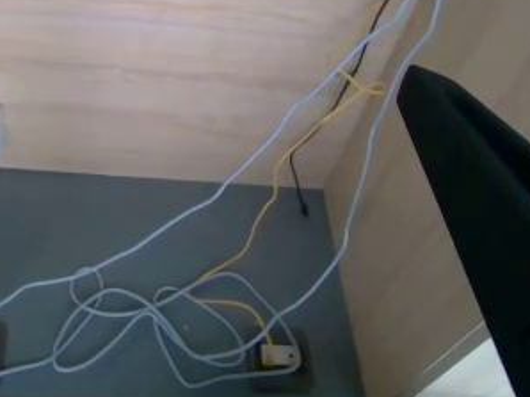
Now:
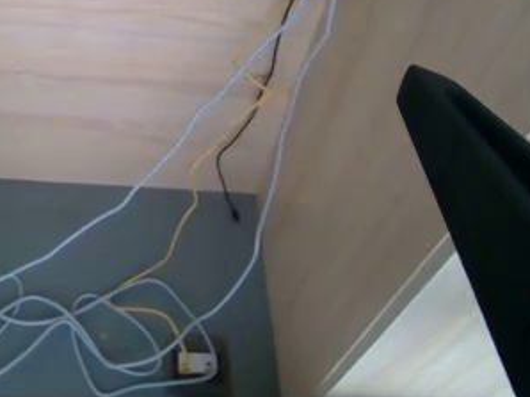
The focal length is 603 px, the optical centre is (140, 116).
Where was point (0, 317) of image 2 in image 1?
[84, 309]
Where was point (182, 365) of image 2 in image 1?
[265, 357]
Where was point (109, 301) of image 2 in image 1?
[189, 294]
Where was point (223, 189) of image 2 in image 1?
[295, 185]
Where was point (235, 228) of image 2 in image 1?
[306, 223]
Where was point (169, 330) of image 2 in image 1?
[254, 322]
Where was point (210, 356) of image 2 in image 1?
[293, 349]
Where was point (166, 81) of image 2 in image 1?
[250, 77]
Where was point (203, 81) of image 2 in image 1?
[287, 77]
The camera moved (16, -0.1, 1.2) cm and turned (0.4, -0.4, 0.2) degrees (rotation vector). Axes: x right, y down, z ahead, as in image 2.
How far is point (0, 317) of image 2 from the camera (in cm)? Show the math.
In image 1: (84, 309)
Lens distortion: small
Corrected for the turn = (84, 309) rotated by (-0.4, 0.4, -0.2) degrees = (89, 314)
Disparity in x = 89 - 0 = 89 px
Pixels from centre = 89 - 140 = -51 px
Depth = (focal length * move right - pixels from centre * move ahead) / disparity = (603 * 16 - (-51) * 1.2) / 89 = (9648 - (-61.2)) / 89 = 9709.2 / 89 = 109.1 cm
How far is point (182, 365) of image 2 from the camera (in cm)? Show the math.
In image 1: (265, 357)
Lens distortion: small
Corrected for the turn = (265, 357) rotated by (-0.4, 0.4, -0.2) degrees = (271, 362)
Disparity in x = 271 - 182 = 89 px
Pixels from centre = 271 - 140 = 131 px
Depth = (focal length * move right - pixels from centre * move ahead) / disparity = (603 * 16 - 131 * 1.2) / 89 = (9648 - 157.2) / 89 = 9490.8 / 89 = 106.6 cm
